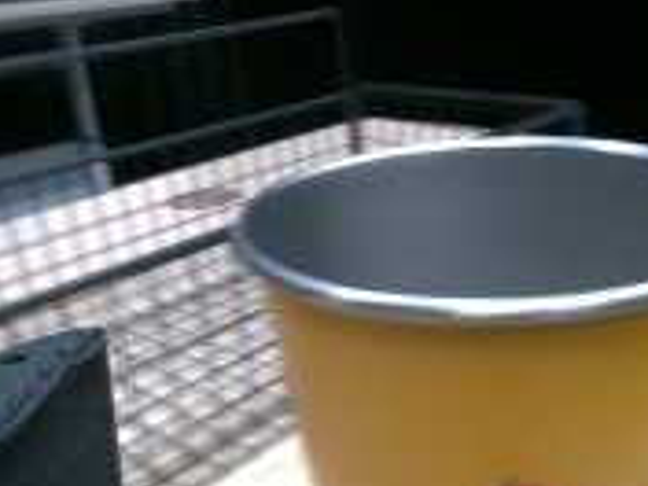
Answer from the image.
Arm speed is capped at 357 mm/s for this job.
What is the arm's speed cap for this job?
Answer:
357 mm/s
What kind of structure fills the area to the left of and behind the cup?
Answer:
A dark wire grid with rails
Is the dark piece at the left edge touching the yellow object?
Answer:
No, there is a gap
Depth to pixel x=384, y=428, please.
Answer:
0.11 m
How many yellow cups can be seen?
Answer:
One
